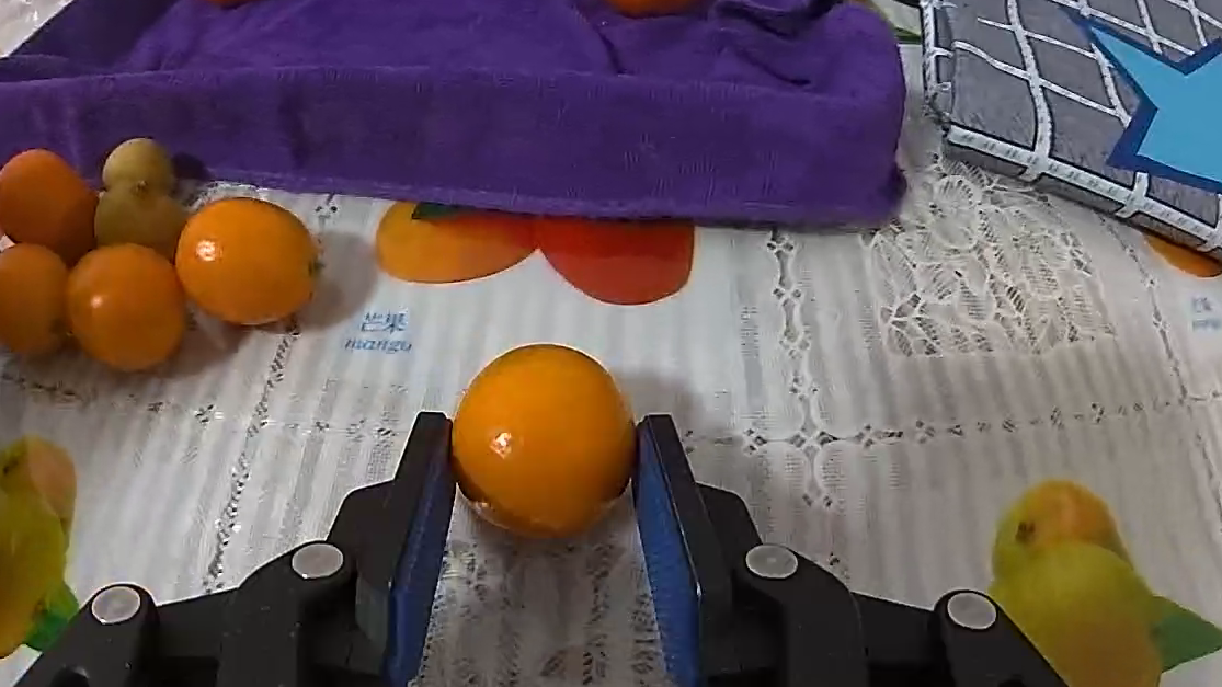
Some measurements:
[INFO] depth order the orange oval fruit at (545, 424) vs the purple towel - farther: The purple towel.
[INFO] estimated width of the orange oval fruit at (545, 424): 3.0 cm.
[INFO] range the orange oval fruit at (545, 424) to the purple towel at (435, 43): 17.6 cm.
